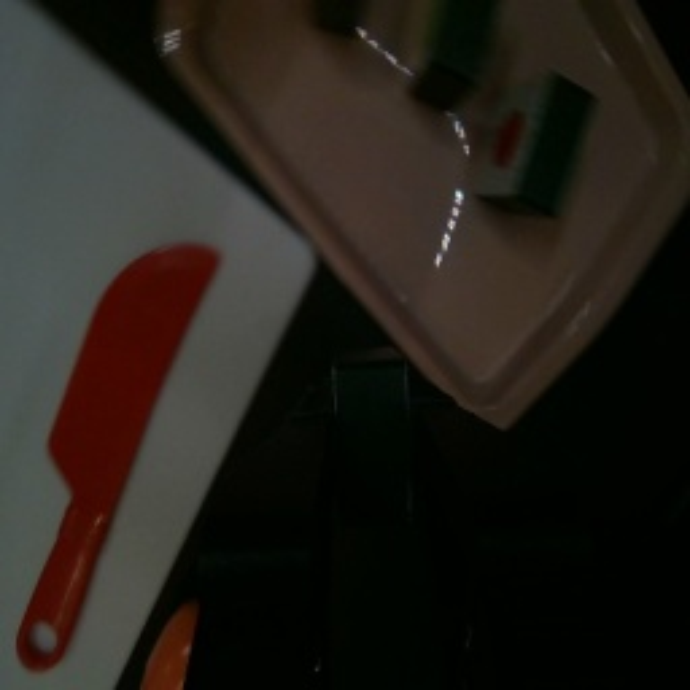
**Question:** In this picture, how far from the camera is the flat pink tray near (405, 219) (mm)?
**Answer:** 195

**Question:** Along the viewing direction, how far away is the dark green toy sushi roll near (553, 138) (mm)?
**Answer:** 155

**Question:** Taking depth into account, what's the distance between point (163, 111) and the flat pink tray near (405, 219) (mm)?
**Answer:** 113

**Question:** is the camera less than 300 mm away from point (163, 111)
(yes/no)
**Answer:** yes

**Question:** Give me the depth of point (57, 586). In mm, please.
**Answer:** 236

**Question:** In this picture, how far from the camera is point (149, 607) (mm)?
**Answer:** 246

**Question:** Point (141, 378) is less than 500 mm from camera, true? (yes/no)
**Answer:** yes

